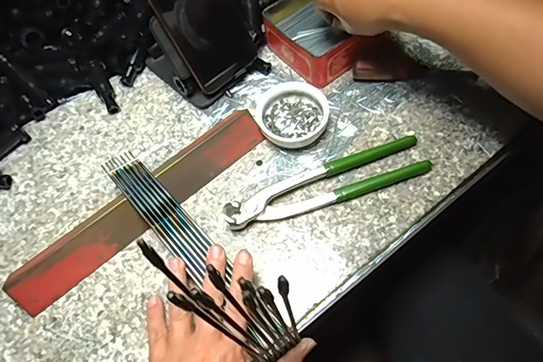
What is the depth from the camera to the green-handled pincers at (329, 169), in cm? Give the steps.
Edges: (230, 229), (430, 161)
Actual span across the line of sight ~ 20.1 cm
Apparent span = sqrt((430 - 230)**2 + (229 - 161)**2) = 211 px
Focal length ~ 420 px
Depth = focal length * actual span / apparent span = 420 * 20.1 / 211 = 40.0 cm
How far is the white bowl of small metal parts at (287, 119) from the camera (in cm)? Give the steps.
Edges: (253, 115), (329, 115)
Actual span across the line of sight ~ 7.9 cm
Apparent span = 329 - 253 = 76 px
Depth = focal length * actual span / apparent span = 420 * 7.9 / 76 = 43.7 cm
